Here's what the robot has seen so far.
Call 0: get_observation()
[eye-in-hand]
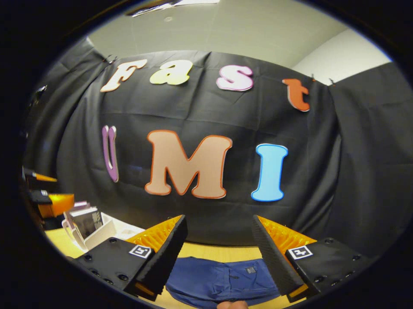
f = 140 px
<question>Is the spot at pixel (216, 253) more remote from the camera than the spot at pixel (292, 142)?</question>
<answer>no</answer>
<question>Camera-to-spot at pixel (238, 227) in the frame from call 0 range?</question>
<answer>52.9 cm</answer>
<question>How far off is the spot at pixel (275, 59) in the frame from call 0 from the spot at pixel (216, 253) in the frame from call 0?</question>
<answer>231.6 cm</answer>
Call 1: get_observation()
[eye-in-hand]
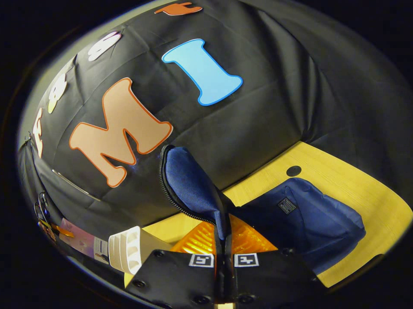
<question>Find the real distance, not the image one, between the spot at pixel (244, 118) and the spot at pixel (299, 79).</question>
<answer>29.1 cm</answer>
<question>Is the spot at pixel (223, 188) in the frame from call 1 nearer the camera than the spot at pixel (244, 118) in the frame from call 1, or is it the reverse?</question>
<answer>the spot at pixel (244, 118) in the frame from call 1</answer>
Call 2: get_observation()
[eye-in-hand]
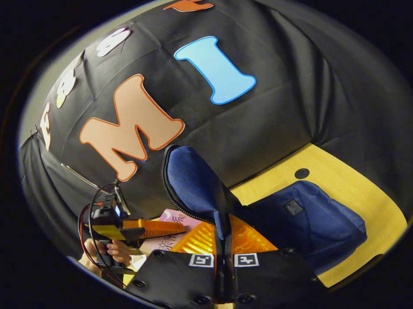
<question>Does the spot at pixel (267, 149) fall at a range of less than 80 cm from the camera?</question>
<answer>yes</answer>
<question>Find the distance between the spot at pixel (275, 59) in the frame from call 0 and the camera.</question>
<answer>125.1 cm</answer>
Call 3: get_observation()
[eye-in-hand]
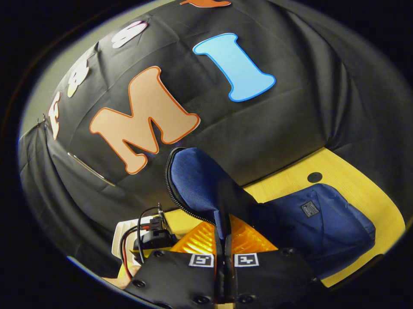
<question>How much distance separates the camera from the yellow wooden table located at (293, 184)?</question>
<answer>35.8 cm</answer>
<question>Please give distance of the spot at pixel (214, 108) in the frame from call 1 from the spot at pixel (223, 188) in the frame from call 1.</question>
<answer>32.7 cm</answer>
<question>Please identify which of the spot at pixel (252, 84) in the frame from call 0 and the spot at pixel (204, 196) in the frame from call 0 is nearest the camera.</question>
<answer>the spot at pixel (204, 196) in the frame from call 0</answer>
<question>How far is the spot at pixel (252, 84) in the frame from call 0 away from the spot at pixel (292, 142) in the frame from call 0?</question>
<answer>41.4 cm</answer>
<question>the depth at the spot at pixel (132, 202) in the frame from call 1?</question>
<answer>47.9 cm</answer>
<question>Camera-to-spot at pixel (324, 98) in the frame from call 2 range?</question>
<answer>33.0 cm</answer>
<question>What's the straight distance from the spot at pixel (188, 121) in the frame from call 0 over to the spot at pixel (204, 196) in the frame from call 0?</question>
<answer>37.0 cm</answer>
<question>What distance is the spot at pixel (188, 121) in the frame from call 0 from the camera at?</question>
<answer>58.7 cm</answer>
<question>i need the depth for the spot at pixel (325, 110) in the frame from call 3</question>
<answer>31.9 cm</answer>
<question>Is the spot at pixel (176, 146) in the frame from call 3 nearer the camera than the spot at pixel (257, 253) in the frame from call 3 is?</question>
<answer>no</answer>
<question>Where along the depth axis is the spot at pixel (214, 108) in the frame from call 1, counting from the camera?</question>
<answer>38.2 cm</answer>
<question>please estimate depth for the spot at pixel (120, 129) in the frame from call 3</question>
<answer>39.5 cm</answer>
